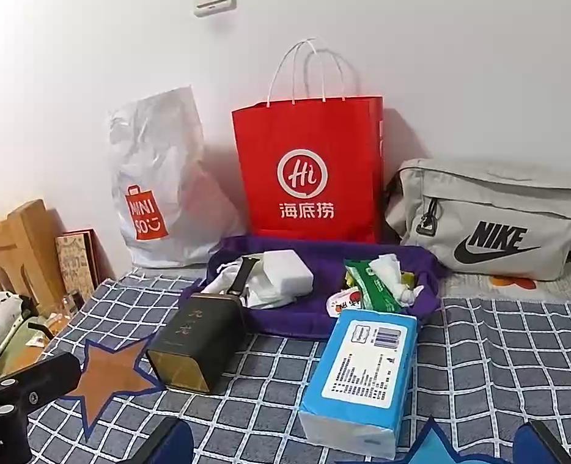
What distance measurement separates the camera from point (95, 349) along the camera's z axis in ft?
1.672

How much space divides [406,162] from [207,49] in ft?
1.494

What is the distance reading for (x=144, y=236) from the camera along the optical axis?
670mm

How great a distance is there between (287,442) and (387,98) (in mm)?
575

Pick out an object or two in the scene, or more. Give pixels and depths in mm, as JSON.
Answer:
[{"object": "purple cloth tray", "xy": [321, 258], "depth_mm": 642}, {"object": "dark green tin", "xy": [196, 340], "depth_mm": 406}, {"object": "blue tissue pack", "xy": [364, 377], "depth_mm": 325}]

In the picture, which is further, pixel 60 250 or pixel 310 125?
pixel 60 250

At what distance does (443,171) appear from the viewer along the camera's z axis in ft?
1.805

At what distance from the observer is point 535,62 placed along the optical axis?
0.518m

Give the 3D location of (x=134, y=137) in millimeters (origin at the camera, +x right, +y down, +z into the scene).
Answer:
(-255, -166, 588)

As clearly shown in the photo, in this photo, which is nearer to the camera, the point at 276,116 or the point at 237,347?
the point at 237,347

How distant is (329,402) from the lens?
0.307 m

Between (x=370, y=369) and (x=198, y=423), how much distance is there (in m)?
0.199

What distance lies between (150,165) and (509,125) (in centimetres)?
62.4

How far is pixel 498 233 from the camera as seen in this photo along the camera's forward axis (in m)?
0.518

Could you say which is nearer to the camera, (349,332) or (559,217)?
(349,332)

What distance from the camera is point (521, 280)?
52.6 cm

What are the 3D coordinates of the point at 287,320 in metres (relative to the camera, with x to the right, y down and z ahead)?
(0.001, 0.112, 0.470)

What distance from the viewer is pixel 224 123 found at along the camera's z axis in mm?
751
